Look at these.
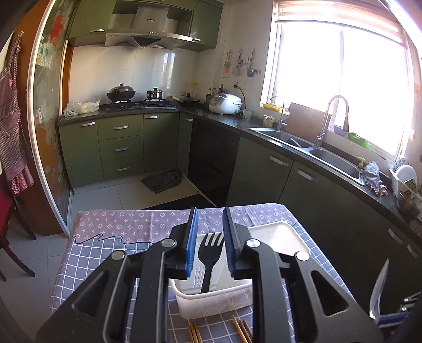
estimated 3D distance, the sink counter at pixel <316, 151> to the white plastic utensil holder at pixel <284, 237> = 1.03 meters
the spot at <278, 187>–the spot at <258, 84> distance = 1.14 meters
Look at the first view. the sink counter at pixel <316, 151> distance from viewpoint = 0.94 meters
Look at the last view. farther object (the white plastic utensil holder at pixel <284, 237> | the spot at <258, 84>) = the spot at <258, 84>
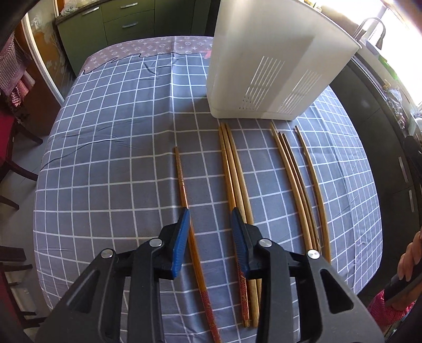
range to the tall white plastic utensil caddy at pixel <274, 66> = 0.11 meters
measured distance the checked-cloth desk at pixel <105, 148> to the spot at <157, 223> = 0.10 meters
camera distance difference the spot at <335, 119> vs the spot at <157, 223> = 0.11 meters
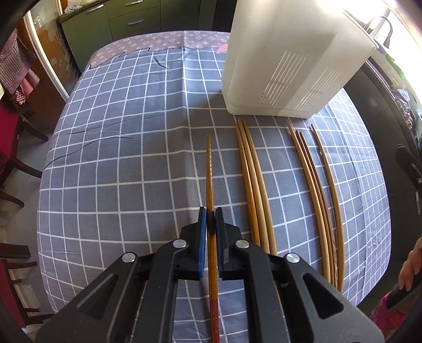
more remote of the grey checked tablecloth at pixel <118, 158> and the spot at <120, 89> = the spot at <120, 89>
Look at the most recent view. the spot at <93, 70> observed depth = 0.19 meters
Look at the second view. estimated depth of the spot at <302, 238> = 0.15 meters
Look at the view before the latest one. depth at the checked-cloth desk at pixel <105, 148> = 0.16 meters
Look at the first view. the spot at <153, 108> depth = 1.47 meters
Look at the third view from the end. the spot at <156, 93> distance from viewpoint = 1.62 meters
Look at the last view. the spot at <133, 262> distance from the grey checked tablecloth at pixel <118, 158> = 0.12 meters
